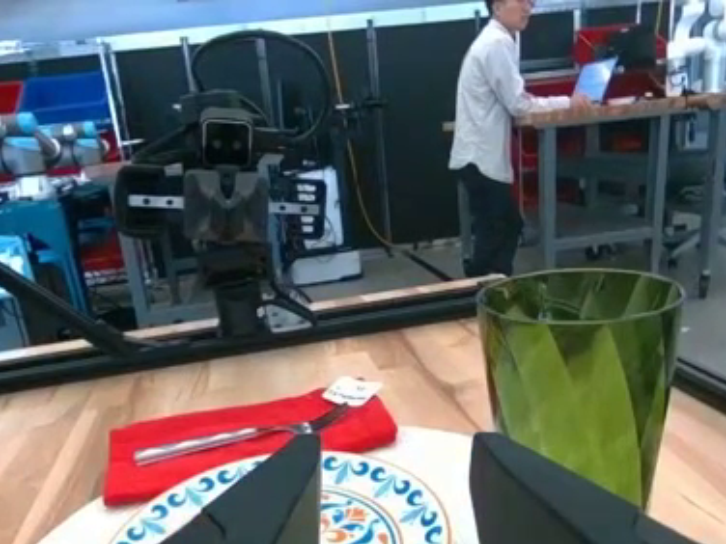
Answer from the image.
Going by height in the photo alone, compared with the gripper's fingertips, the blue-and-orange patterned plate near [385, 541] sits lower.
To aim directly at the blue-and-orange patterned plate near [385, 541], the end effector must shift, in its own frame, down.
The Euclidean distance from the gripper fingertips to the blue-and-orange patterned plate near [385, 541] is 273 mm.
